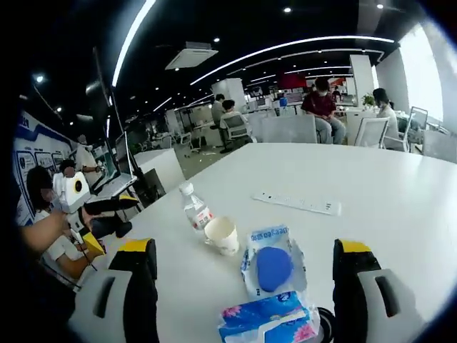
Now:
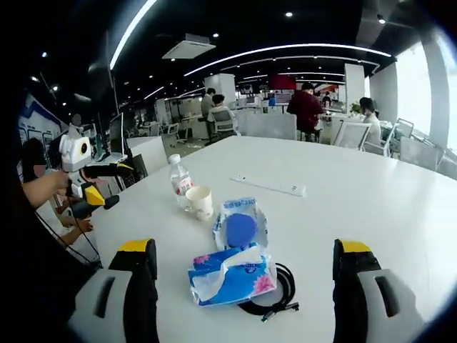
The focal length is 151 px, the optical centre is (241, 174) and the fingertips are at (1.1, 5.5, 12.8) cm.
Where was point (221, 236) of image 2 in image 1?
[251, 276]
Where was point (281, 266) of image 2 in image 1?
[323, 309]
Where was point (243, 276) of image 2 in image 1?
[283, 329]
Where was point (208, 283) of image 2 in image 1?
[244, 342]
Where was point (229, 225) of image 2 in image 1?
[260, 262]
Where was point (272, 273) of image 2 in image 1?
[315, 322]
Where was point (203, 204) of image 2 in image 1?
[227, 241]
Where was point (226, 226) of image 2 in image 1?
[255, 263]
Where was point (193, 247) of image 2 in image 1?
[219, 291]
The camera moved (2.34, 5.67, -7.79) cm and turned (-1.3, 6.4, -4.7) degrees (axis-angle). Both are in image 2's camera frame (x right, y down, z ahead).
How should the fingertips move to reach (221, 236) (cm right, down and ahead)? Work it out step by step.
Same point in image 1: (251, 276)
Lens distortion: too large to triangulate
Estimated depth ≈ 34.5 cm
Right of the camera ≈ -5.0 cm
Down from the camera ≈ 15.4 cm
Offset = (right, down, depth) − fingertips = (-5.0, 15.4, 34.5) − (1.1, 5.5, 12.8) = (-6.1, 9.9, 21.7) cm
If I closed now, would that point be between the fingertips? no
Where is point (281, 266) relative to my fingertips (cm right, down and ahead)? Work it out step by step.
Same point in image 1: (323, 309)
Lens distortion: too large to triangulate
Estimated depth ≈ 24.7 cm
Right of the camera ≈ 7.7 cm
Down from the camera ≈ 17.9 cm
Offset = (right, down, depth) − fingertips = (7.7, 17.9, 24.7) − (1.1, 5.5, 12.8) = (6.6, 12.4, 11.9) cm
If I closed now, would that point be between the fingertips? no
